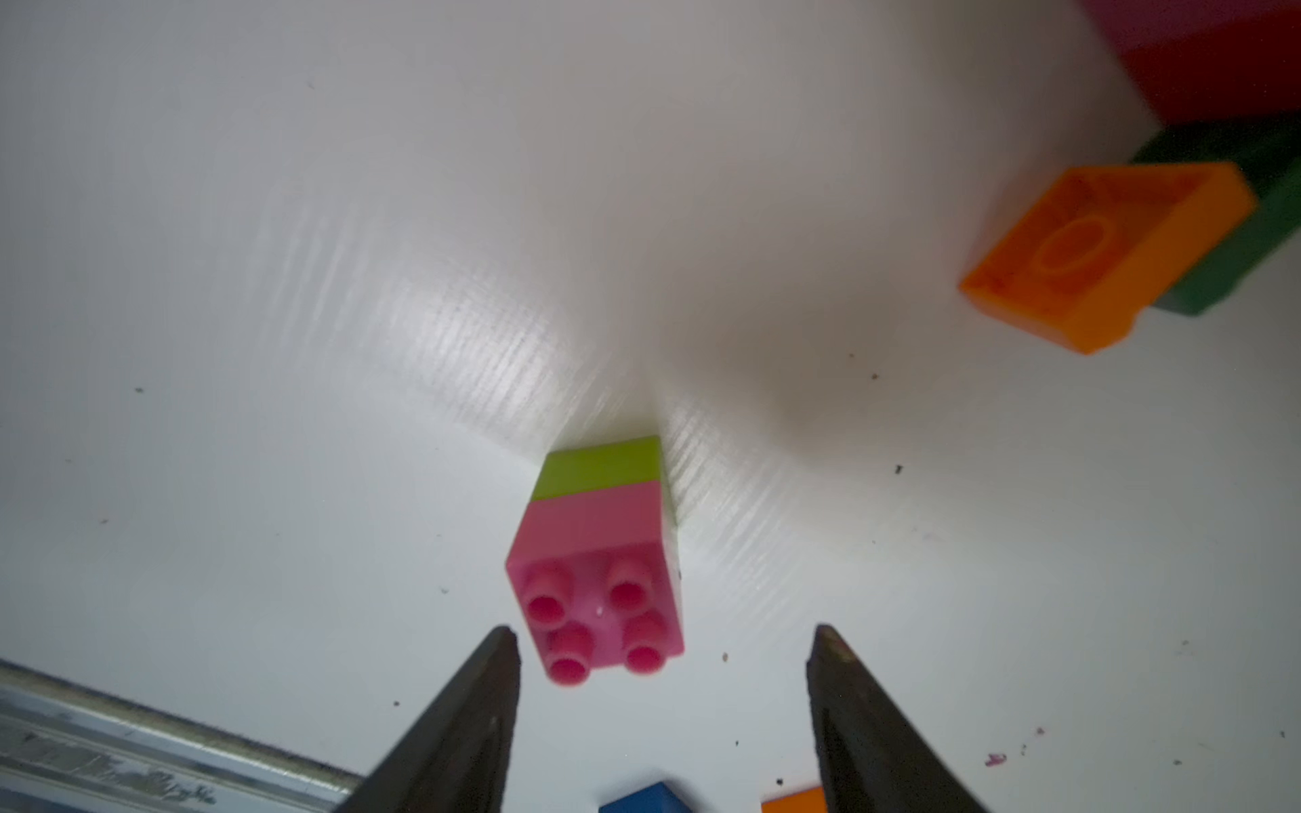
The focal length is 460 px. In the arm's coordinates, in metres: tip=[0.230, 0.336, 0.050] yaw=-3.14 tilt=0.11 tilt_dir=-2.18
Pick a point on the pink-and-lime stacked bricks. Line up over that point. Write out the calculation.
Pink-and-lime stacked bricks: pixel (597, 557)
Spot straight below the gripper: (659, 649)
Error right in the image ≈ -0.013 m
Error up in the image ≈ 0.021 m
Image right, in the arm's axes = (cos(yaw), sin(yaw)) = (cos(-3.14), sin(-3.14)) = (-1.000, -0.002)
Image up, in the arm's axes = (-sin(yaw), cos(yaw)) = (0.002, -1.000)
Move = error right × image right + error up × image up = -0.013 × (-1.000, -0.002) + 0.021 × (0.002, -1.000) = (0.013, -0.021) m
New position = tip + move = (0.230, 0.336) + (0.013, -0.021) = (0.243, 0.315) m
Length of the move = √(0.013² + (-0.021)²) = 0.025 m
Already lined up (within 0.02 m)? 0.025 ≥ 0.02, so no
